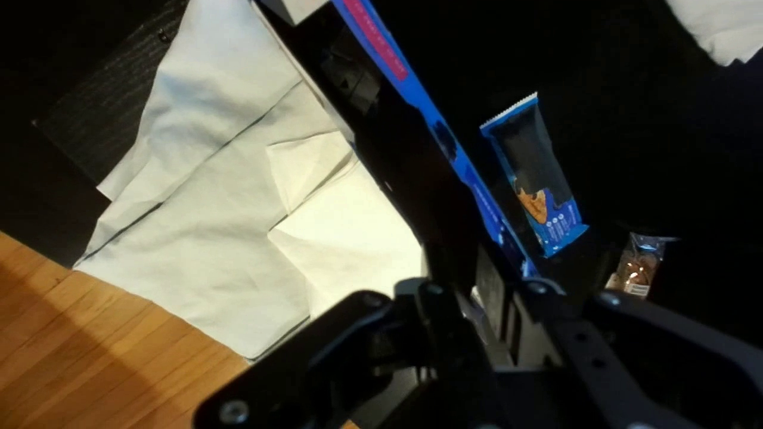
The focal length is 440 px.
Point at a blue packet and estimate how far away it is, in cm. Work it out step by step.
Pixel: (536, 178)
Edge pixels: (513, 190), (560, 166)
Size in the image = √((560 - 513)² + (190 - 166)²) = 53 px
True size ≈ 4.4 cm
Depth = focal length × true size / size in the image = 440 × 4.4 / 53 = 36.5 cm
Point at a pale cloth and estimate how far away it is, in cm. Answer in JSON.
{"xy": [196, 196], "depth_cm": 32.7}
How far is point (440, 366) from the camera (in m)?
0.088
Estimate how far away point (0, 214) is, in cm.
62.4
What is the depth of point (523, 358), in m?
0.124
